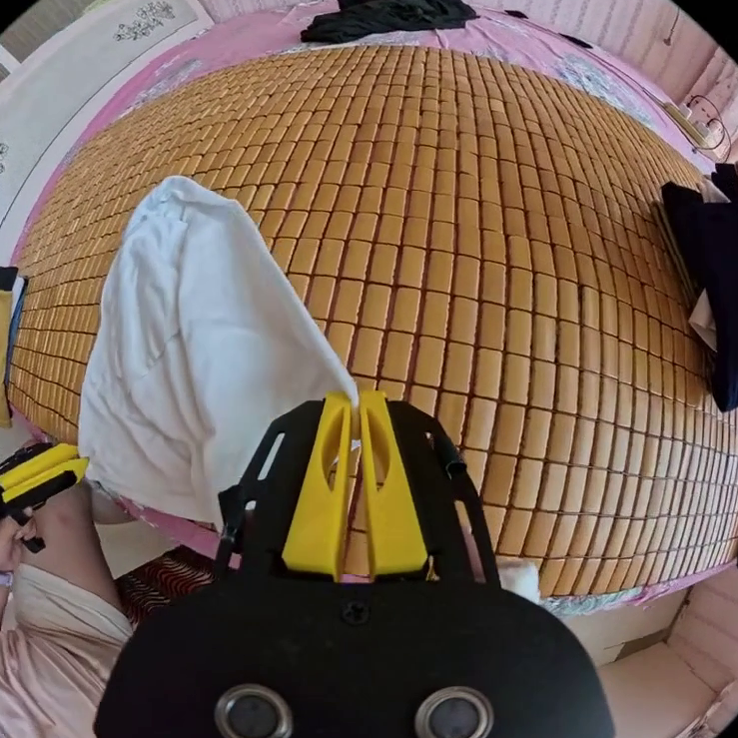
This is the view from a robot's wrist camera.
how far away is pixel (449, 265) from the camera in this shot 0.215 metres
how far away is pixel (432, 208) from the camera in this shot 0.233 metres
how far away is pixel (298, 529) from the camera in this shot 0.060 metres
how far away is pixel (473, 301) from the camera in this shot 0.208 metres
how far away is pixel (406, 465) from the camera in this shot 0.079 metres
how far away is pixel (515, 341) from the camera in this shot 0.198 metres
